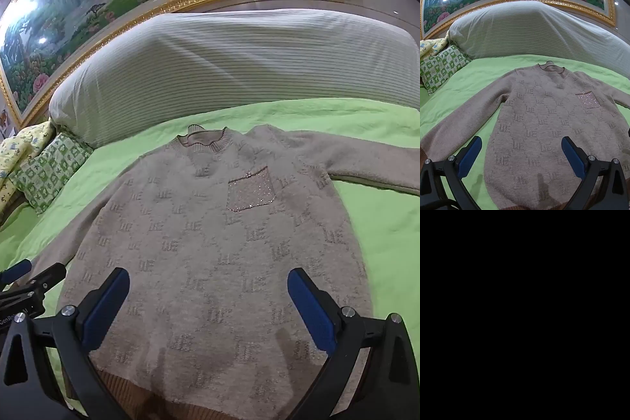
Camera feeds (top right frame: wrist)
What's the depth of the green bed sheet near 442,103 in this frame? Reply in plain English. -> The estimated depth of the green bed sheet near 442,103 from the camera is 30.5 cm.
Report the point-to-point distance between the green bed sheet near 442,103 and the spot at pixel 470,42. Reply in plain English. -> The real-world distance between the green bed sheet near 442,103 and the spot at pixel 470,42 is approximately 44.3 cm.
What distance separates the big striped bolster pillow near 531,32 from the sweater near 548,123? Reply in plain English. -> The big striped bolster pillow near 531,32 and the sweater near 548,123 are 48.0 cm apart.
Which would the camera see as farther away: the spot at pixel 513,132 or the light green bedsheet near 462,90? Reply in plain English. -> For the spot at pixel 513,132 versus the light green bedsheet near 462,90, the deeper object is the light green bedsheet near 462,90.
